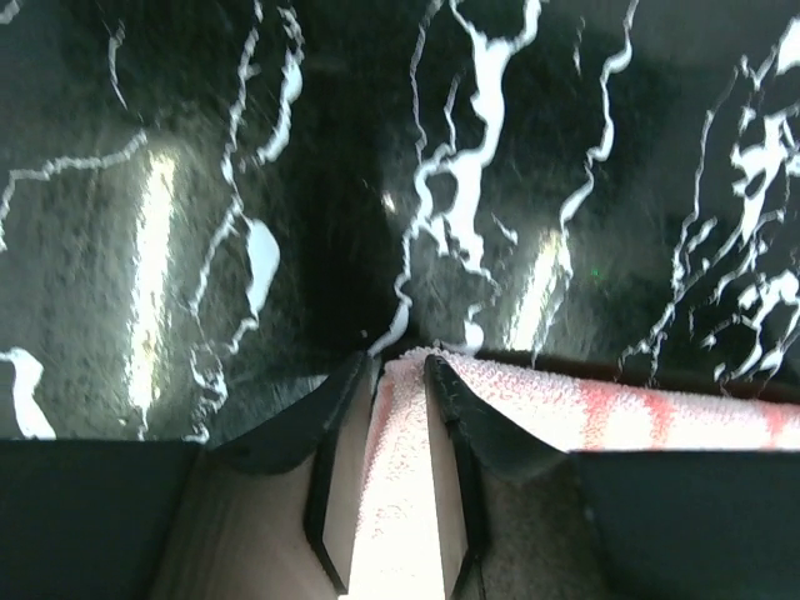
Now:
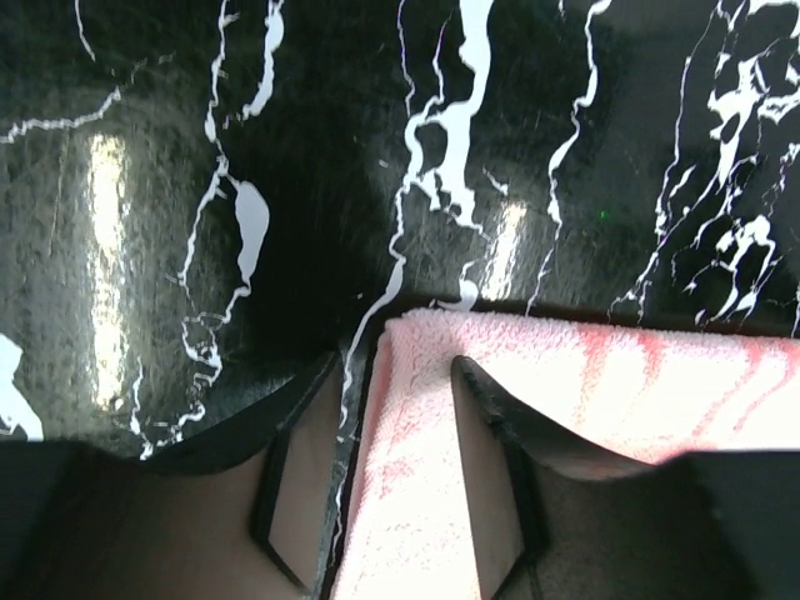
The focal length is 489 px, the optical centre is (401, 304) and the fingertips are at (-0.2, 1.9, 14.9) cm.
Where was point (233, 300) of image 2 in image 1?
[241, 331]
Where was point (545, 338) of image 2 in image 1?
[543, 392]
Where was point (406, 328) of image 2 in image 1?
[408, 369]
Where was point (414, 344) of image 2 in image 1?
[414, 385]
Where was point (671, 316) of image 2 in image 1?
[688, 371]
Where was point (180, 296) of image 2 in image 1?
[191, 325]
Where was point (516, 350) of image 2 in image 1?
[511, 401]
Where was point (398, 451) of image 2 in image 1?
[393, 490]
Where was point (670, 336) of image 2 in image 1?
[682, 400]
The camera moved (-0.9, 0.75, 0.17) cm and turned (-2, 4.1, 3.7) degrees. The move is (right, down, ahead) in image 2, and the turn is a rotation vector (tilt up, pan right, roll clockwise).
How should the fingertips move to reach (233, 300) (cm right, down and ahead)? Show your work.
Match in image 1: (241, 331)
Lens distortion: small
Without the rotation = (241, 331) rotated by (2, -4.1, -3.7) degrees = (203, 326)
Shift in x = 203 - 233 = -30 px
Pixels from centre = 203 - 401 = -198 px
Depth = (focal length * move right - pixels from centre * move ahead) / shift = (489 * (-0.9) - (-198) * 0.17) / (-30) = (-440.1 - (-33.66)) / (-30) = -406.44 / (-30) = 13.5 cm
Right of the camera = (x - centre x) * depth / focal length = (233 - 401) * 13.5 / 489 = -4.6 cm
Down from the camera = (y - centre y) * depth / focal length = (300 - 304) * 13.5 / 489 = -0.1 cm
Offset = (right, down, depth) - fingertips = (-4.6, -0.1, 13.5) - (-0.2, 1.9, 14.9) = (-4.4, -2.0, -1.4) cm
Between the fingers? no
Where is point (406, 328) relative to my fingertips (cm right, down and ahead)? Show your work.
Match in image 1: (408, 369)
Lens distortion: small
Without the rotation = (408, 369) rotated by (2, -4.1, -3.7) degrees = (377, 352)
Shift in x = 377 - 406 = -29 px
Pixels from centre = 377 - 401 = -24 px
Depth = (focal length * move right - pixels from centre * move ahead) / shift = (489 * (-0.9) - (-24) * 0.17) / (-29) = (-440.1 - (-4.08)) / (-29) = -436.02 / (-29) = 15.0 cm
Right of the camera = (x - centre x) * depth / focal length = (406 - 401) * 15.0 / 489 = 0.2 cm
Down from the camera = (y - centre y) * depth / focal length = (328 - 304) * 15.0 / 489 = 0.7 cm
Offset = (right, down, depth) - fingertips = (0.2, 0.7, 15.0) - (-0.2, 1.9, 14.9) = (0.4, -1.2, 0.1) cm
Between the fingers? maybe
